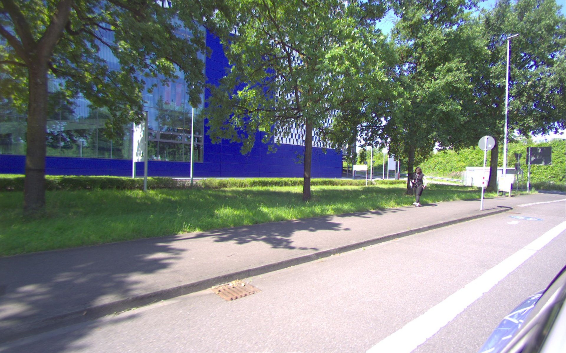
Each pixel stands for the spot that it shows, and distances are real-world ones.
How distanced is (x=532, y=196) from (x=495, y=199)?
5.81 meters

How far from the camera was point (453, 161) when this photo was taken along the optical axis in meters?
60.0

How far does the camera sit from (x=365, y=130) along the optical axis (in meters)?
20.4

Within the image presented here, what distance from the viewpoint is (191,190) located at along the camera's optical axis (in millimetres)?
16011

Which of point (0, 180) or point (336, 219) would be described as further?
point (0, 180)

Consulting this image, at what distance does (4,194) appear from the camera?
1081 centimetres

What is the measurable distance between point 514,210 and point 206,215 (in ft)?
42.7

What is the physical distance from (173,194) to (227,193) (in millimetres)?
2776

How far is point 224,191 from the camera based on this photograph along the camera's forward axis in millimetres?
16503

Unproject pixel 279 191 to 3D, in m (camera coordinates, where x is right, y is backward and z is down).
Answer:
(0.02, -18.43, 1.09)

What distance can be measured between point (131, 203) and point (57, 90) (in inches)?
185

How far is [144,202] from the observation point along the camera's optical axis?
38.7ft

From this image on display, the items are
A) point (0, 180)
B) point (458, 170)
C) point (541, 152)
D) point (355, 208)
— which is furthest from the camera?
point (458, 170)

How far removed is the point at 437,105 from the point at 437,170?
51.2 metres

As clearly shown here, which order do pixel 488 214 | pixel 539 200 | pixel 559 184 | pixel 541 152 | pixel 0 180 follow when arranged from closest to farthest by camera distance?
pixel 488 214, pixel 0 180, pixel 539 200, pixel 541 152, pixel 559 184

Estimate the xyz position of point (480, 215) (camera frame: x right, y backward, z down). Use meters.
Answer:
(7.27, -10.57, 1.48)

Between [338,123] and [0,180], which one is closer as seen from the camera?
[0,180]

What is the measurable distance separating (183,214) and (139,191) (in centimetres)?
752

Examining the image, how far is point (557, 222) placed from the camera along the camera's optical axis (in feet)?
30.8

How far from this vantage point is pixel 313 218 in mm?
8335

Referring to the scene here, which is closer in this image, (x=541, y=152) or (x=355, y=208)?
(x=355, y=208)

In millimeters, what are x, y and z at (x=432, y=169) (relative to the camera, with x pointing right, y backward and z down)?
(32891, -62867, -724)

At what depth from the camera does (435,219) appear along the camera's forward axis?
8916mm
